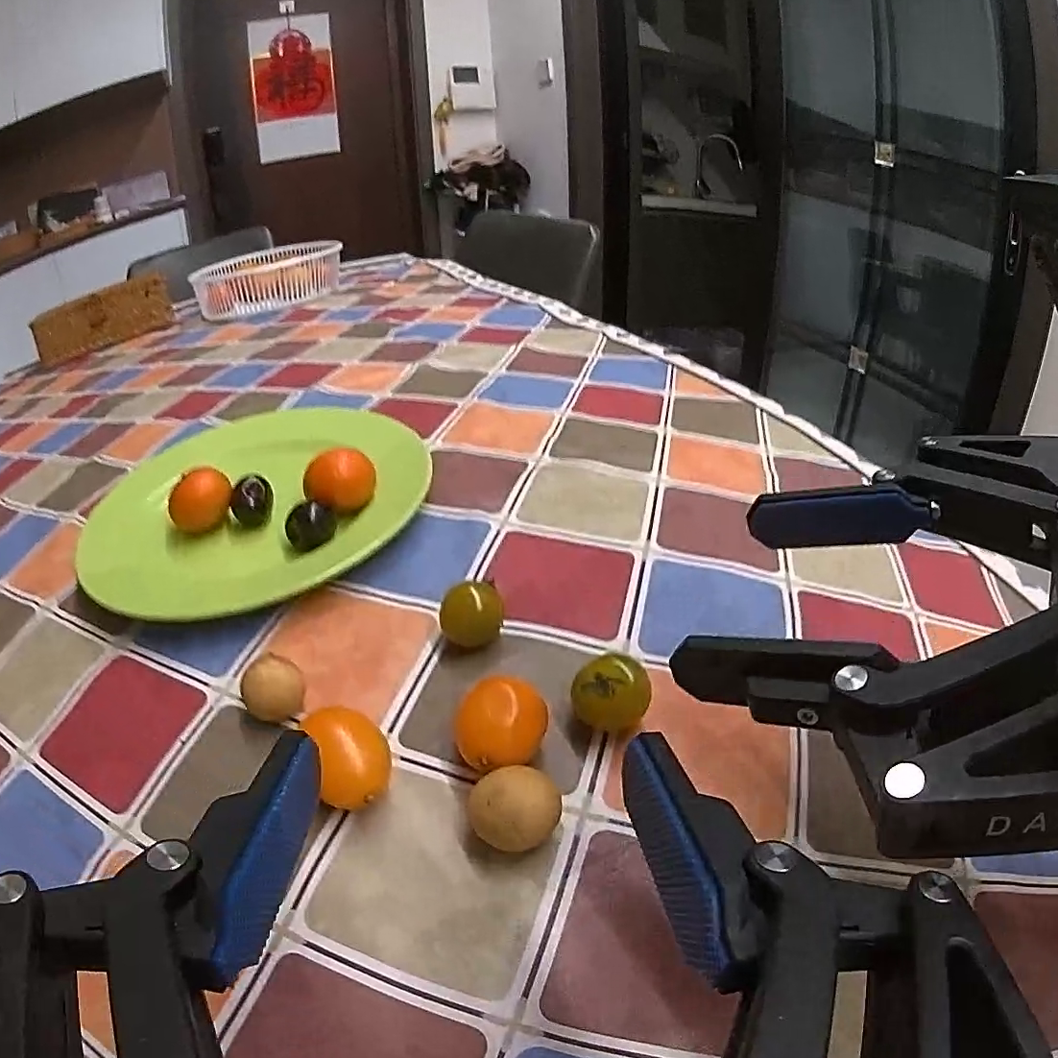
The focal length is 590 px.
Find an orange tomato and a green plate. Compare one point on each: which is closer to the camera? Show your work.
Orange tomato: at (501, 719), depth ≈ 18.9 cm
Green plate: at (149, 572), depth ≈ 28.7 cm
Compare the depths: 18.9 < 28.7
Closer: orange tomato
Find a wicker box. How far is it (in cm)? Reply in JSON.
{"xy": [132, 307], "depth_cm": 78.8}
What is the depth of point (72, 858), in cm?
17.0
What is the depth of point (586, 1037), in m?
0.129
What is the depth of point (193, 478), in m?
0.305
